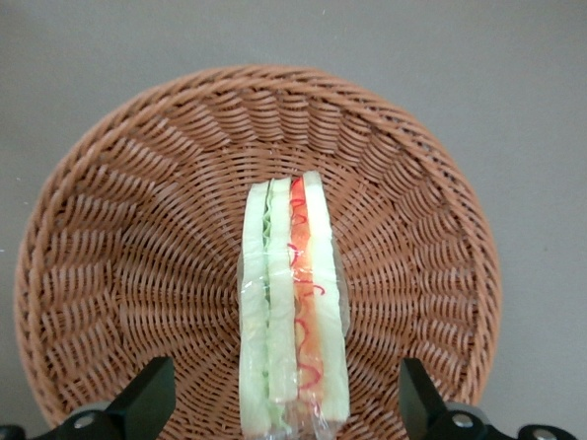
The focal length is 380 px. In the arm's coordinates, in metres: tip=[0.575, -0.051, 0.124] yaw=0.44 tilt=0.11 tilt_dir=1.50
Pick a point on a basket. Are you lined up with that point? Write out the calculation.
Basket: pixel (125, 281)
Spot straight below the gripper: (290, 362)
Offset right in the picture ≈ -0.116 m
Offset up in the picture ≈ 0.019 m
Picture right, in the arm's axes = (cos(yaw), sin(yaw)) = (cos(0.44), sin(0.44)) = (0.905, 0.426)
Picture up, in the arm's axes = (-sin(yaw), cos(yaw)) = (-0.426, 0.905)
Move = offset right × picture right + offset up × picture up = -0.116 × (0.905, 0.426) + 0.019 × (-0.426, 0.905) = (-0.113, -0.032) m
Goal = tip + move = (0.575, -0.051) + (-0.113, -0.032) = (0.462, -0.083) m
Length of the move = √((-0.113)² + (-0.032)²) = 0.117 m
Lined up (within 0.02 m)? 0.117 ≥ 0.02, so no
